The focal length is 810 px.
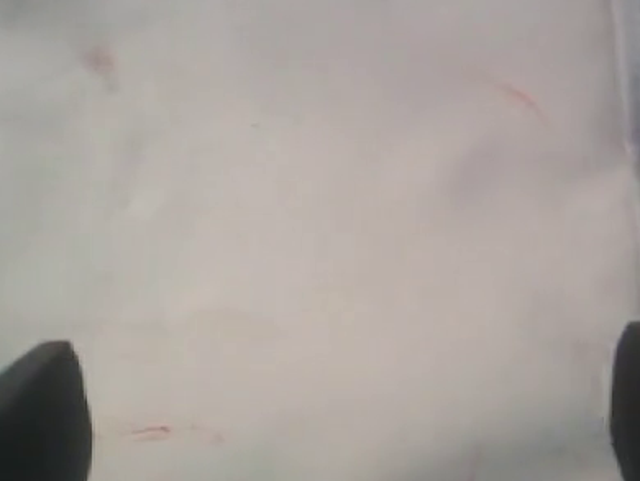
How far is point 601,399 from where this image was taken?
197 mm

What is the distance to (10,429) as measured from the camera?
98 millimetres

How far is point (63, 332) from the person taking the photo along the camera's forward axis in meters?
0.288

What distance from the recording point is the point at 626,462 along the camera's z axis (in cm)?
11.7

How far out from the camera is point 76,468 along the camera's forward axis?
11.8 centimetres
